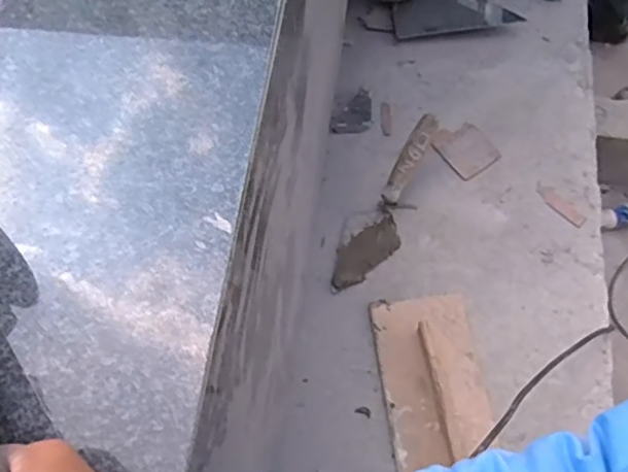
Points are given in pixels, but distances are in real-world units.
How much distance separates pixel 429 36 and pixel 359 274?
0.442 metres

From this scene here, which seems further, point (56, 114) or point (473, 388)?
point (473, 388)

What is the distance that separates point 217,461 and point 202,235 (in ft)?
0.488

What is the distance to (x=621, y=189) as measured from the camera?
1.499 m

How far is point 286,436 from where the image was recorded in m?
0.767

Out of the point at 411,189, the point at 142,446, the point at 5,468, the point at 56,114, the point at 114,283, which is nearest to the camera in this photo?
the point at 5,468

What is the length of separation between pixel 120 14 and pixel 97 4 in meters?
0.023

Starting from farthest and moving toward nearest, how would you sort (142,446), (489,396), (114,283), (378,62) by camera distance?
(378,62) → (489,396) → (114,283) → (142,446)

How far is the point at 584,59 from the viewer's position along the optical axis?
991mm

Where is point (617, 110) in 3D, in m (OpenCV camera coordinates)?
(0.710, -0.293, 1.404)

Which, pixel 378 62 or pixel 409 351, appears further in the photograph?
pixel 378 62

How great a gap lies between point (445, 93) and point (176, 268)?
709 mm

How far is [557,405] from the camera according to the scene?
76.3 cm

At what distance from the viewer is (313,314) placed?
2.694 feet

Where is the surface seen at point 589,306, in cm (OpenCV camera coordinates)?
(37.2, 9.5, 80.9)

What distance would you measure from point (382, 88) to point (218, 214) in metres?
0.654

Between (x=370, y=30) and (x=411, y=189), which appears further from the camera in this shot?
(x=370, y=30)

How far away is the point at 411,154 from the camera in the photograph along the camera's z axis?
81.9 centimetres

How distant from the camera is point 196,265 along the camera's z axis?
36.6 centimetres

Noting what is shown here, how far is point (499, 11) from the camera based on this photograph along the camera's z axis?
0.988m

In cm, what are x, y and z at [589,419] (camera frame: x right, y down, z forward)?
(34.7, 23.2, 75.5)

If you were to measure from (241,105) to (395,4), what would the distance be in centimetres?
70.4

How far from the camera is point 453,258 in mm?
845
